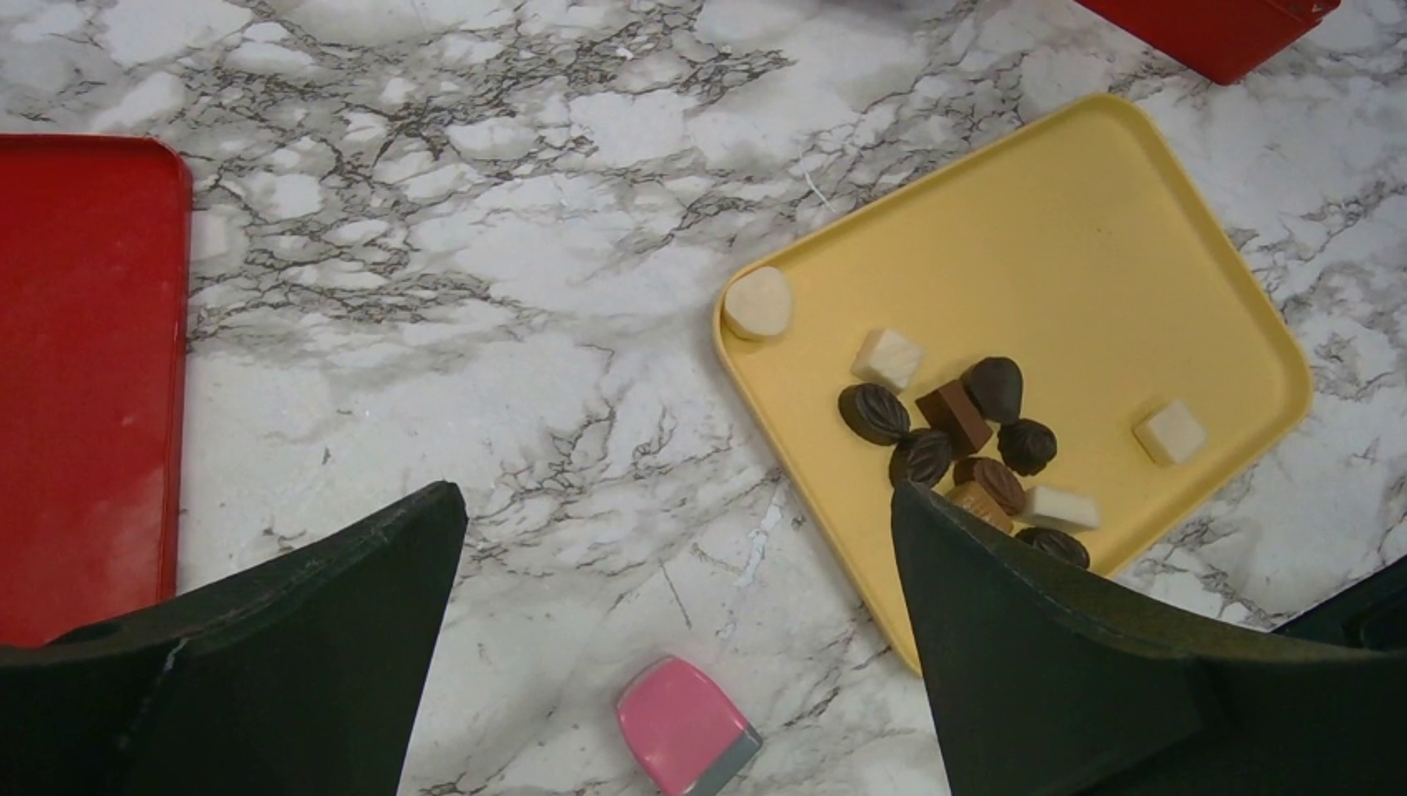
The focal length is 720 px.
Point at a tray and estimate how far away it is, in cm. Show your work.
Position in the image: (1047, 257)
Opposite edges: (910, 186), (1131, 560)
Size in pixels = √((1131 - 910)² + (560 - 186)²) = 434 px
Actual size ≈ 22.2 cm
Depth = focal length × actual size / size in pixels = 720 × 22.2 / 434 = 36.8 cm
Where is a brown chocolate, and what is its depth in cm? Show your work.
Position in the image: (949, 410)
Opposite edges: (935, 390), (977, 451)
Size in pixels = √((977 - 935)² + (451 - 390)²) = 74 px
Actual size ≈ 3.4 cm
Depth = focal length × actual size / size in pixels = 720 × 3.4 / 74 = 33.1 cm
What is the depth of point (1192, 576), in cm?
37.8
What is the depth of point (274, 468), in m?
0.289
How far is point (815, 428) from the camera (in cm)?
34.3
